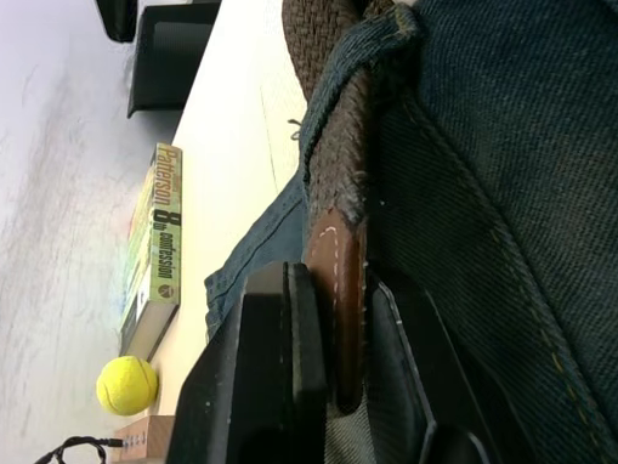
Please report the distance between the lens and pixel (x=429, y=190). Measure in centimetres. Roughly is fine.
That's 11 centimeters.

Please report the distance between the lens and pixel (x=537, y=37). Measure in centimetres. Roughly is fine.
That's 9 centimeters.

Please report the distance between the lens and pixel (x=158, y=282). Measure in centimetres. Roughly is fine.
That's 51 centimeters.

Please report the distance between the lens and pixel (x=442, y=37). Measure in centimetres. Roughly is fine.
That's 11 centimeters.

Please report the distance between the lens and pixel (x=503, y=23). Measure in centimetres. Roughly is fine.
That's 10 centimeters.

Please report the distance between the lens and pixel (x=162, y=216). Measure in centimetres. Roughly is fine.
That's 57 centimeters.

How far away from the viewer does pixel (x=482, y=74) sit in centimetres? Roughly is fine.
Around 10 centimeters.

